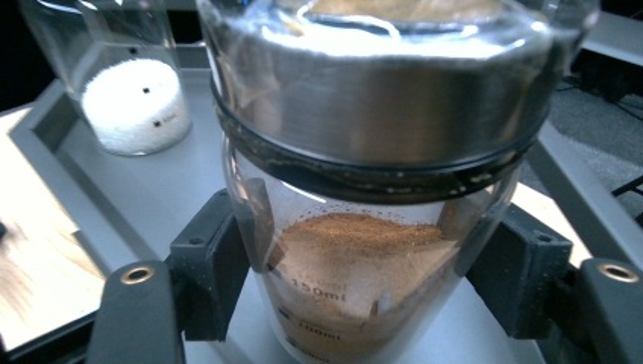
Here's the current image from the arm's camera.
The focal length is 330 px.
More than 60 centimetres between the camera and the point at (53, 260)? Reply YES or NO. NO
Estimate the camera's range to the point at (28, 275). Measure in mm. about 240 millimetres
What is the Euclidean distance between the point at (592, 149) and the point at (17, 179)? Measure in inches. about 73.2 inches
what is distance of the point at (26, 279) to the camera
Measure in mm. about 238 millimetres
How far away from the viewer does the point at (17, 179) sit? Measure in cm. about 29.5 centimetres
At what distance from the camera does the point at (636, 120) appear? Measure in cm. about 162.5 centimetres
